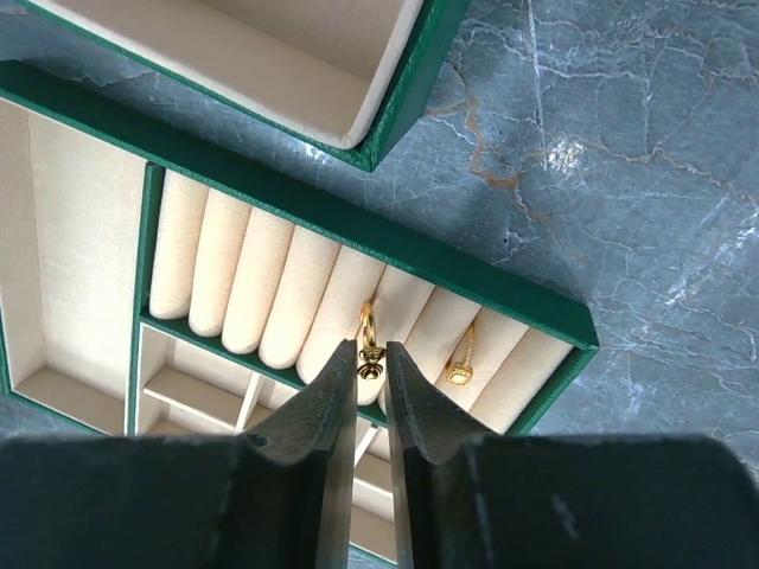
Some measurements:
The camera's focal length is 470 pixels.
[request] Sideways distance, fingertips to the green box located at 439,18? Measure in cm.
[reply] Looks like 1.2 centimeters to the right.
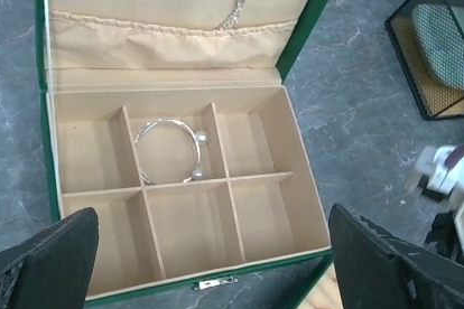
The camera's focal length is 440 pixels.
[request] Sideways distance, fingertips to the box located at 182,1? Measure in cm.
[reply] Looks like 2.6 centimeters to the left.
